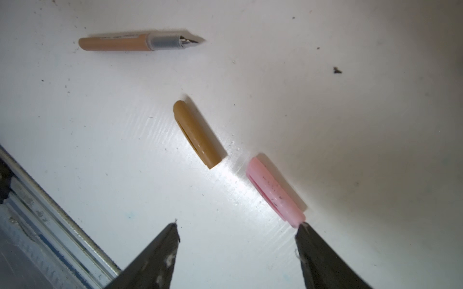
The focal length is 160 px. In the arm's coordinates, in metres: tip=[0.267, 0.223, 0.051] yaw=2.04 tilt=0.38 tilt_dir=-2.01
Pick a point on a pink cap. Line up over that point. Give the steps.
Pink cap: at (259, 176)
Spot straight below the gripper: (248, 195)
Error right in the image ≈ 0.009 m
Error up in the image ≈ 0.018 m
Image right, in the arm's axes = (cos(yaw), sin(yaw)) = (cos(2.04), sin(2.04)) = (-0.452, 0.892)
Image up, in the arm's axes = (-sin(yaw), cos(yaw)) = (-0.892, -0.452)
Move = error right · image right + error up · image up = 0.009 · (-0.452, 0.892) + 0.018 · (-0.892, -0.452) = (-0.020, 0.000) m
Target = tip + move = (0.267, 0.223) + (-0.020, 0.000) = (0.247, 0.223) m
Length of the move = √((-0.020)² + 0.000²) = 0.02000 m
Already lined up (within 0.02 m)? 0.02000 ≥ 0.02, so no
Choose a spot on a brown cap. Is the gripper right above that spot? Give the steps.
Brown cap: at (193, 131)
Spot straight below the gripper: (248, 195)
Error right in the image ≈ -0.044 m
Error up in the image ≈ 0.052 m
Image right, in the arm's axes = (cos(yaw), sin(yaw)) = (cos(2.04), sin(2.04)) = (-0.452, 0.892)
Image up, in the arm's axes = (-sin(yaw), cos(yaw)) = (-0.892, -0.452)
Move = error right · image right + error up · image up = -0.044 · (-0.452, 0.892) + 0.052 · (-0.892, -0.452) = (-0.026, -0.063) m
Target = tip + move = (0.267, 0.223) + (-0.026, -0.063) = (0.241, 0.160) m
Length of the move = √((-0.026)² + (-0.063)²) = 0.068 m
Lined up (within 0.02 m)? 0.068 ≥ 0.02, so no
